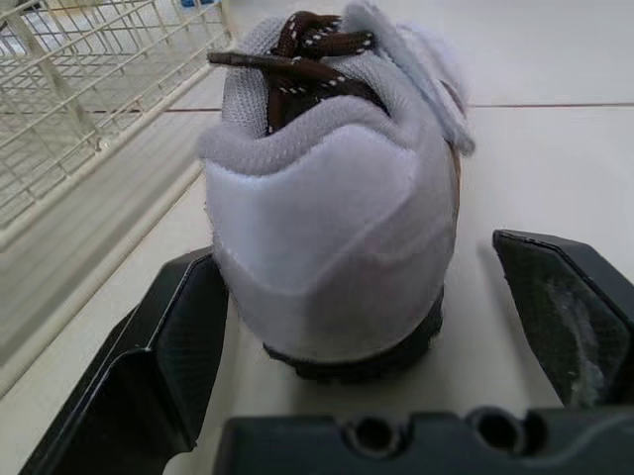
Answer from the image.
What's the z-distance of the spot at pixel 571,315 from the camera? Answer: It's roughly 0.070 m from the lens.
Distance of the small white shoe at 331,213 from the lens? Answer: I'd say 0.060 m.
From the camera, how far is the spot at pixel 400,390? Answer: Approximately 0.086 m.
